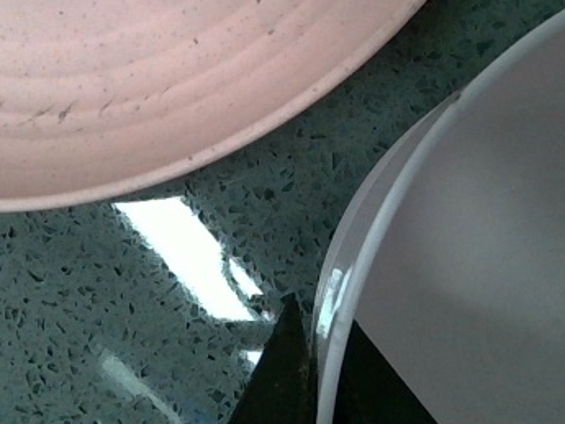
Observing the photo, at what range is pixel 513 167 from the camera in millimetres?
128

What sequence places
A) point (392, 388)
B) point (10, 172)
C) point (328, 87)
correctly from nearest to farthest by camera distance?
point (392, 388), point (328, 87), point (10, 172)

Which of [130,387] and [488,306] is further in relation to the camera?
[130,387]

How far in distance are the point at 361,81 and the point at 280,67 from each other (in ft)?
0.076

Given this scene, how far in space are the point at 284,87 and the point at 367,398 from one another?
70 mm

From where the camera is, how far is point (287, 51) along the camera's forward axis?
138 millimetres

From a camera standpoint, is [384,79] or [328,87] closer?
[328,87]

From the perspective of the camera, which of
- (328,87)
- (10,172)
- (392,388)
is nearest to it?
(392,388)

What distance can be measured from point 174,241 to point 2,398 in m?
0.059

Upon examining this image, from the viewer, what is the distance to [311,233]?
15.1cm

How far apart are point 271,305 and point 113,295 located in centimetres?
3.8

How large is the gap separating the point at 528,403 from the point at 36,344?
0.369 ft

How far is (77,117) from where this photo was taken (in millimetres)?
147

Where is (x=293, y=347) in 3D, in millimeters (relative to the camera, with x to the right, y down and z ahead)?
(1, 18, 87)

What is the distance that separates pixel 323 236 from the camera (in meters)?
0.151

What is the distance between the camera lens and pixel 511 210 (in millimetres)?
132

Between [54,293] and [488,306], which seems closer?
[488,306]

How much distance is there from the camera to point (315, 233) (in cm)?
15.1

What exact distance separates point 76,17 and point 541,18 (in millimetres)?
107

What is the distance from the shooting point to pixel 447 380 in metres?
0.134

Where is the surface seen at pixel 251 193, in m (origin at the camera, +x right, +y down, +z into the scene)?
(-0.007, -0.004, 0.154)

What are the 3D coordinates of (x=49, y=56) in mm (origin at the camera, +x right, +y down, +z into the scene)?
(-56, -37, 151)

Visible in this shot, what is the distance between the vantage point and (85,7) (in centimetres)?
15.1
